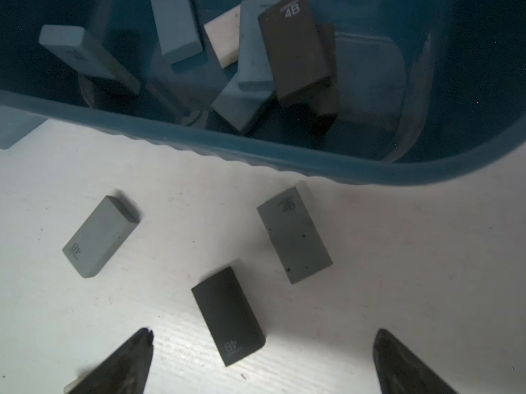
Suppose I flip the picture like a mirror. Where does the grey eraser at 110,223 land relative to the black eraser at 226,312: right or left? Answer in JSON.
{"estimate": "right"}
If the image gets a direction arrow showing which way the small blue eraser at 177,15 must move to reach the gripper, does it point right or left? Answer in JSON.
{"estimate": "right"}
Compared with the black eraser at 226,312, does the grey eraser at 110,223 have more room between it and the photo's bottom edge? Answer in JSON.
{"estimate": "yes"}
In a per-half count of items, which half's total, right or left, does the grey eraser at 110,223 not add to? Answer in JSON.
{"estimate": "right"}
